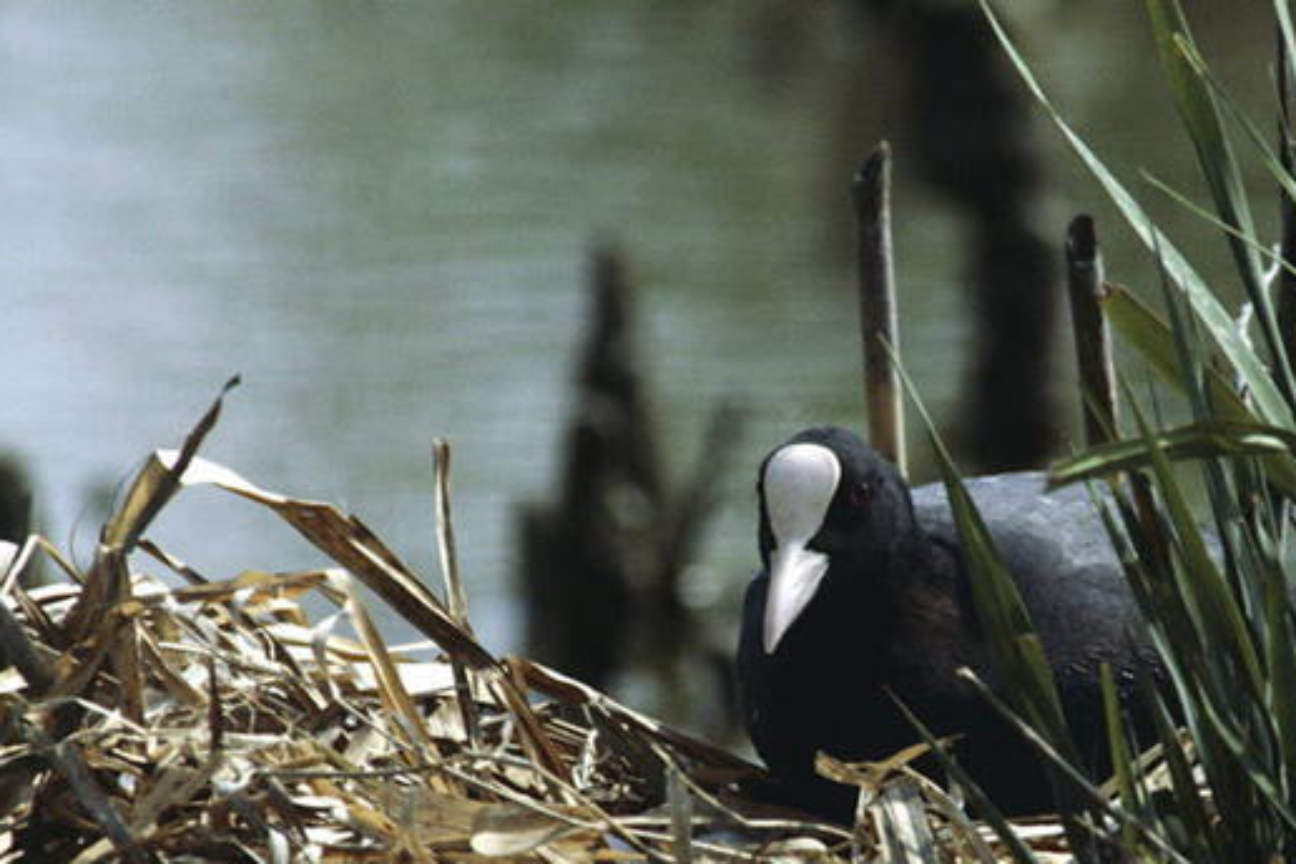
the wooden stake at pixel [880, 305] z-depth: 1.89m
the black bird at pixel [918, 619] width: 0.19m
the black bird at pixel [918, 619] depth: 1.88m
